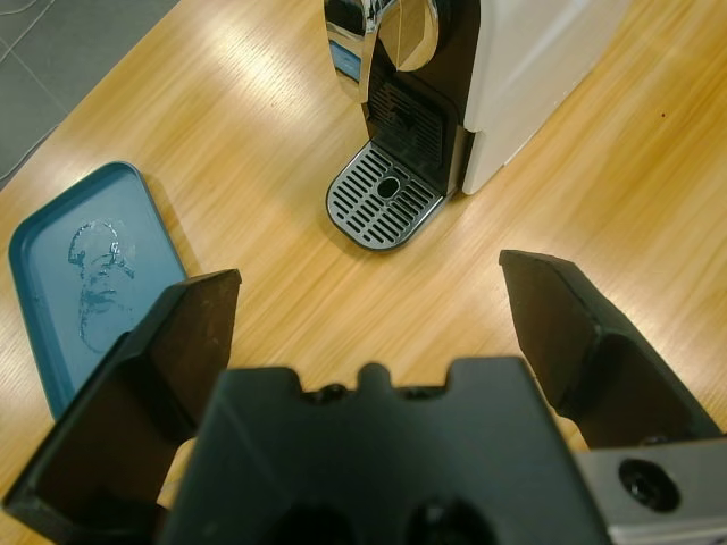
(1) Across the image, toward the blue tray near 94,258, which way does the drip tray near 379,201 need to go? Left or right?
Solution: left
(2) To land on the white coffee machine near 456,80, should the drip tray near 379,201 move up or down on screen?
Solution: up
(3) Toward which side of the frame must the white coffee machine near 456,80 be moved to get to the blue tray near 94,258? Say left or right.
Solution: left
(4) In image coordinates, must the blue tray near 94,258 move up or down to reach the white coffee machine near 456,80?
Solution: up
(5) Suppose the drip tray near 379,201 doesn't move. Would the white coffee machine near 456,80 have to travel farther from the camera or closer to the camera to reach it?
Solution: farther
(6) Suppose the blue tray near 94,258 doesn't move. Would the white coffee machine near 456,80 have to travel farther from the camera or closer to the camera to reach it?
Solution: farther
